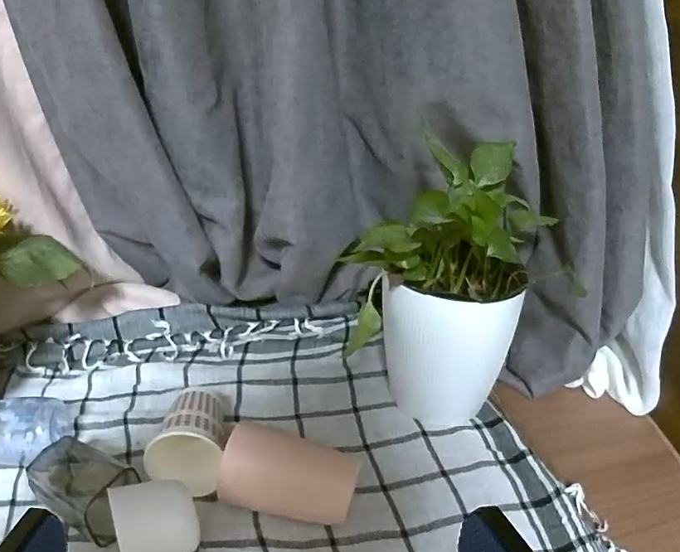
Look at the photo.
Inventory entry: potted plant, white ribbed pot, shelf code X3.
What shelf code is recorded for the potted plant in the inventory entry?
X3
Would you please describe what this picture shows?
A leafy green plant in a white pot stands on a checked cloth beside several overturned cups, with grey curtains hanging behind.
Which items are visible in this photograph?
Potted plant, several cups, checked cloth, curtains
As seen in the photo, which lies farther from the camera: the white cup at (155, 524) or the point at (235, 215)?
The point at (235, 215).
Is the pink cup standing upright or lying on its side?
Lying on its side
